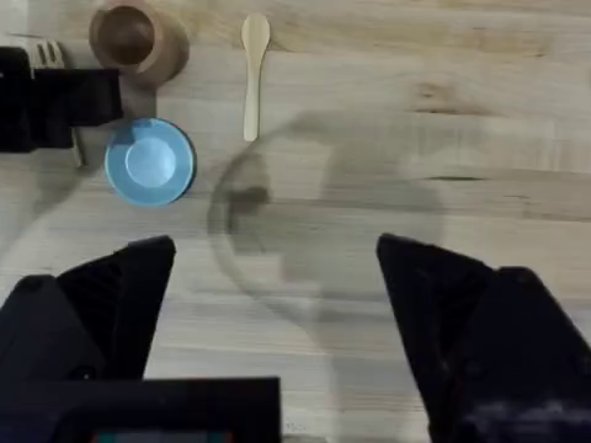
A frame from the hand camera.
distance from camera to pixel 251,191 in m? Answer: 0.414
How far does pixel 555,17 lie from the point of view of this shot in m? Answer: 0.408
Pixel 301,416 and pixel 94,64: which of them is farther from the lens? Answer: pixel 301,416
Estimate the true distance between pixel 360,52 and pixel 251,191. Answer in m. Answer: 0.157
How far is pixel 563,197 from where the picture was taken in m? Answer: 0.432
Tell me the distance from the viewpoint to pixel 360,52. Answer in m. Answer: 0.402
